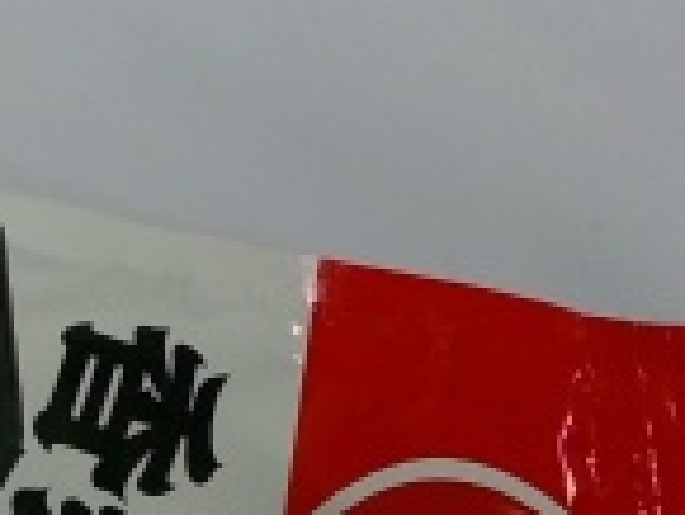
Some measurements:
closer to camera: the spot at pixel [351, 418] or the spot at pixel [196, 111]?
The spot at pixel [351, 418]
From where this photo was taken, how far away is the spot at pixel [49, 498]?
138 mm
Range to the spot at pixel [479, 451]?
161 mm
Tell me how far into the scene the spot at pixel [351, 370] sits, measured from the camera.
165 mm
How far are the spot at pixel [111, 243] and the spot at pixel [351, 418] from each other?
48 mm
In this photo, does the spot at pixel [111, 243] lie less than 70 mm from the point the shot was taken from?
Nope
Please tell me the depth of the spot at pixel [144, 238] as seen from the camera.
170 mm
